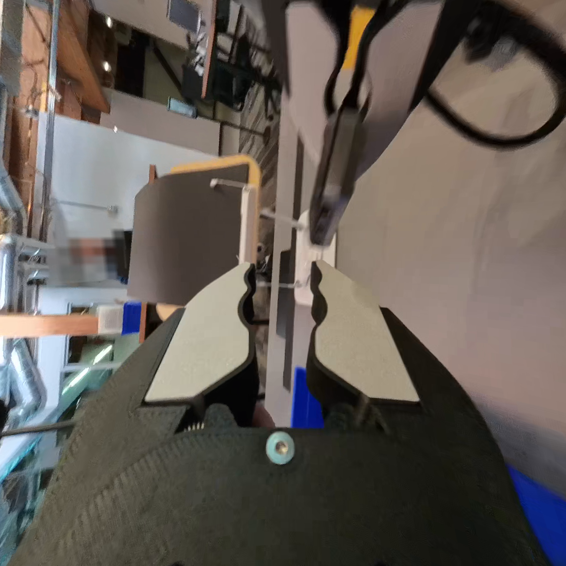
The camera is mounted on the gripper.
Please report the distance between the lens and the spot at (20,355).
274 centimetres

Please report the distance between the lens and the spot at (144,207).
57 centimetres

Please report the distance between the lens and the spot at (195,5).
252 centimetres

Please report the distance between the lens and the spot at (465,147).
26 centimetres

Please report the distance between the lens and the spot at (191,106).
280 centimetres

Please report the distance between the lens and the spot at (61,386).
334 centimetres

